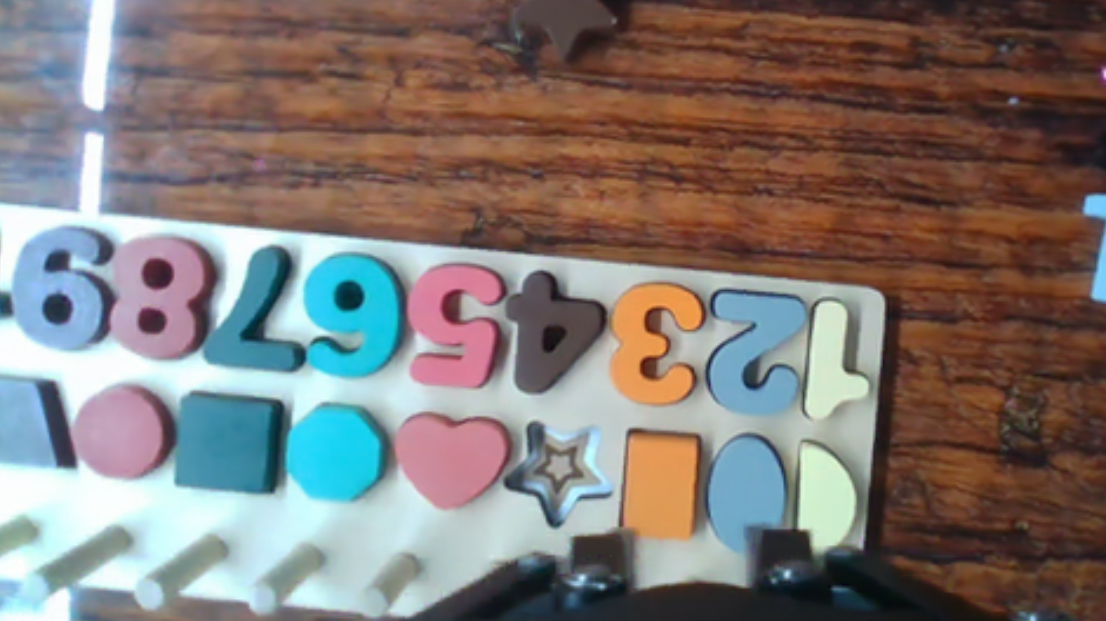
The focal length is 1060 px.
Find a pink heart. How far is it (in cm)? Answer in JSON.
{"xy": [452, 452], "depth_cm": 41.1}
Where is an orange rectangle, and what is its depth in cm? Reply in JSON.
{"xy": [662, 478], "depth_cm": 41.2}
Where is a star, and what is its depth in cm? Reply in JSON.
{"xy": [561, 8], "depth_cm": 40.5}
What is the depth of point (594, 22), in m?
0.405
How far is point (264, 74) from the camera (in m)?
0.420
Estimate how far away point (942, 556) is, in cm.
42.6
